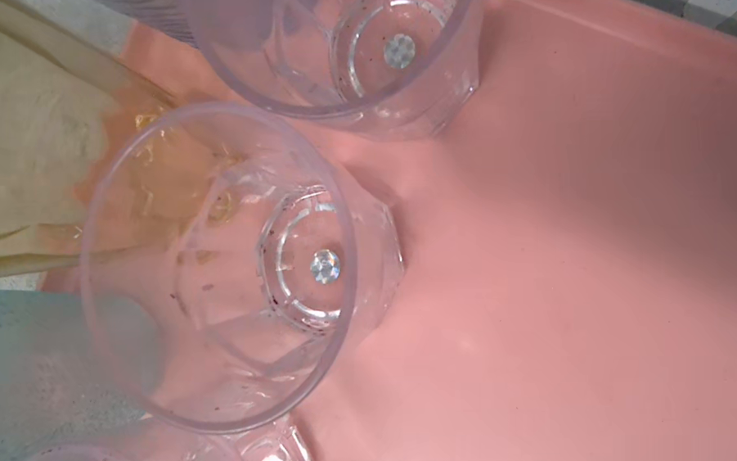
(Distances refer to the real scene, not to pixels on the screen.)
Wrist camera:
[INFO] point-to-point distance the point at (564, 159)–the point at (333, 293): 10.7 centimetres.
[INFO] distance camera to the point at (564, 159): 21.3 centimetres.
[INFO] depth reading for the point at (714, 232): 19.8 centimetres.
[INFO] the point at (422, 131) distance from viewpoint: 22.2 centimetres.
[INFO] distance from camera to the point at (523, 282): 21.6 centimetres.
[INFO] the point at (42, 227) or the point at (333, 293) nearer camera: The point at (42, 227).
